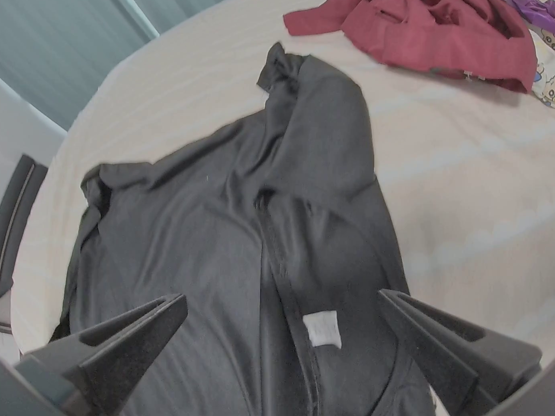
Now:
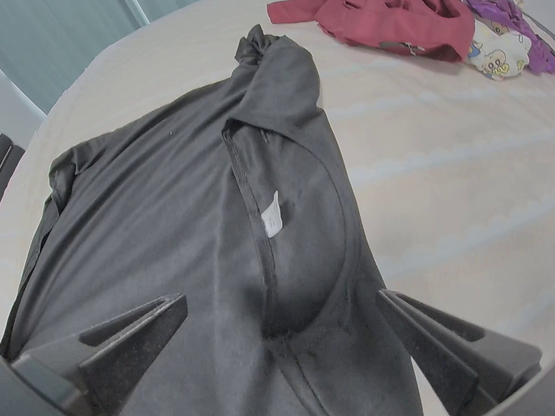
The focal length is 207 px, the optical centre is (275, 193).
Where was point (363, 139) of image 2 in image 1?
[422, 214]
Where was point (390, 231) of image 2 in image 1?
hidden
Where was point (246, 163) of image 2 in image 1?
[284, 246]
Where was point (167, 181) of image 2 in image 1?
[193, 259]
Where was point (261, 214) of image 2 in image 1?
[306, 316]
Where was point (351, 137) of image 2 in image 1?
[408, 211]
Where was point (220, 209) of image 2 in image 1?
[258, 305]
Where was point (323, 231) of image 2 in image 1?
[376, 339]
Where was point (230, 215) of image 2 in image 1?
[270, 314]
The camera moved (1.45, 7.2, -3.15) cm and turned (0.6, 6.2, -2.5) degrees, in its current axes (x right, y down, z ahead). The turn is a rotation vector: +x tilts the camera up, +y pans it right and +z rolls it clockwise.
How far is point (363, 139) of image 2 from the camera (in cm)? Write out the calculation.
Same point in image 1: (422, 214)
Lens distortion: too large to triangulate
Depth ~ 18.0 cm
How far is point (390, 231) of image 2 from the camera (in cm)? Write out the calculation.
Same point in image 1: hidden, so can't triangulate
Depth ~ 14.0 cm
